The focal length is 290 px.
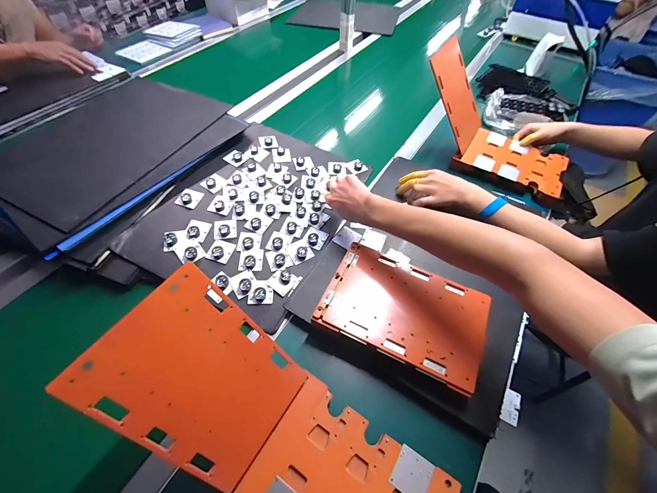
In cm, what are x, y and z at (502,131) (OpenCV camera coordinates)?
(49.7, -32.8, 81.9)

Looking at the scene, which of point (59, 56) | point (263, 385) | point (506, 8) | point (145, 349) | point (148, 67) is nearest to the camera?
point (145, 349)

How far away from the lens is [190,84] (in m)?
1.176

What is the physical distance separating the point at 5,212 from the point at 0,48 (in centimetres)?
59.8

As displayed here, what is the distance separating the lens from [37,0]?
140.7 cm

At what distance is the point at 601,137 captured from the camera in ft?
2.312

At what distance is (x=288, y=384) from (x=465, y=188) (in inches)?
19.67

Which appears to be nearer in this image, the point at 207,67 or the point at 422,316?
the point at 422,316

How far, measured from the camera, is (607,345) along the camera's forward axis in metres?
0.245

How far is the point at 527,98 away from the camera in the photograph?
84.3cm

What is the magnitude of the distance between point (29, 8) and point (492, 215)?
1666 millimetres

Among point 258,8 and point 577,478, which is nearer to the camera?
point 577,478

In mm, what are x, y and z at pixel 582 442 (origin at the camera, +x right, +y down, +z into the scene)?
(742, 572, 839)

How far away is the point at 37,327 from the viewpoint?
505mm

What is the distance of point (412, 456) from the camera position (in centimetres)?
37.3

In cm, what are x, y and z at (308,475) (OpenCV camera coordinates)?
(-2.6, 28.9, 36.3)

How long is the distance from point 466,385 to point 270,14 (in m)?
1.601

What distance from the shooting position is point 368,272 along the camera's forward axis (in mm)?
496

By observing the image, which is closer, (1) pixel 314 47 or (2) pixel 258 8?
(2) pixel 258 8

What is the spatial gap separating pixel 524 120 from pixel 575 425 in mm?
893

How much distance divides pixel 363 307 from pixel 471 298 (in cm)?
17.8

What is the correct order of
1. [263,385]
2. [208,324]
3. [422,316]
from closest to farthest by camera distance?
[208,324]
[263,385]
[422,316]

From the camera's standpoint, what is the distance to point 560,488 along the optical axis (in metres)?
0.872
